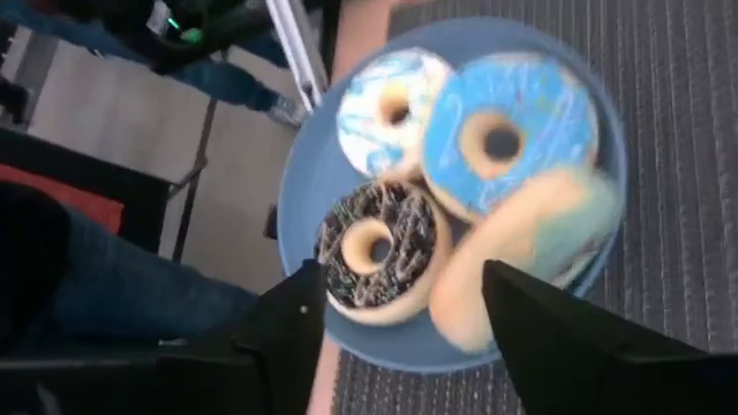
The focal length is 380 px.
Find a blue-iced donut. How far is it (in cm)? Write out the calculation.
Position in the image: (511, 128)
Edge pixels: (423, 165), (583, 87)
Apparent size = sqrt((583 - 423)^2 + (165 - 87)^2) = 178 px
Actual size: about 7.6 cm
Depth = focal length * actual size / apparent size = 380 * 7.6 / 178 = 16.2 cm
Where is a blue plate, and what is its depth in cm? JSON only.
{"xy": [406, 346], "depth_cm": 18.6}
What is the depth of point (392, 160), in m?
0.20
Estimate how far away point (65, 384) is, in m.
0.04
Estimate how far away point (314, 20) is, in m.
0.32
